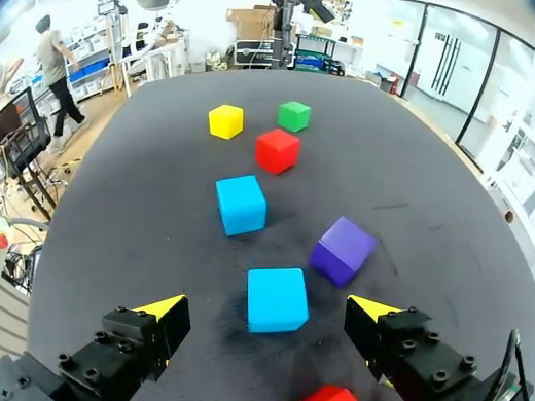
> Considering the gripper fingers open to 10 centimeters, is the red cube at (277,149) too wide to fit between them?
No.
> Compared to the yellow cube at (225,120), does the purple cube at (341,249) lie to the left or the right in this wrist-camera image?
Right.
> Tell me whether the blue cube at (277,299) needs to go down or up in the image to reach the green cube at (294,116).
Up.
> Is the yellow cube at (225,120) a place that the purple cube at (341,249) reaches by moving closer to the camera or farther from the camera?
Farther.
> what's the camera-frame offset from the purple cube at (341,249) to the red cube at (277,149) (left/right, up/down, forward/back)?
Left by 3.8 centimeters, then up by 8.1 centimeters, then forward by 5.8 centimeters.
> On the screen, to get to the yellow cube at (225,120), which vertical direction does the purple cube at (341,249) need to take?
Up.
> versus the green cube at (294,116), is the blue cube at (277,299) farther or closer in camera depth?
Closer.
